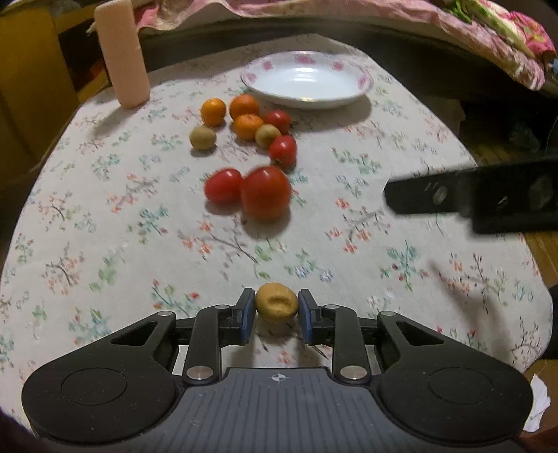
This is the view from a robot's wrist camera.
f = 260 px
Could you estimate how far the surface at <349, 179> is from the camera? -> 0.239 metres.
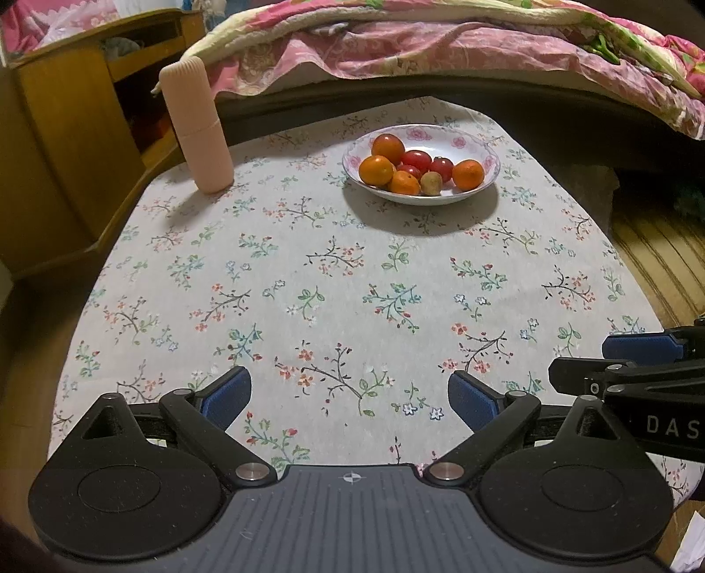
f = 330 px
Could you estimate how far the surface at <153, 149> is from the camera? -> 0.933 metres.
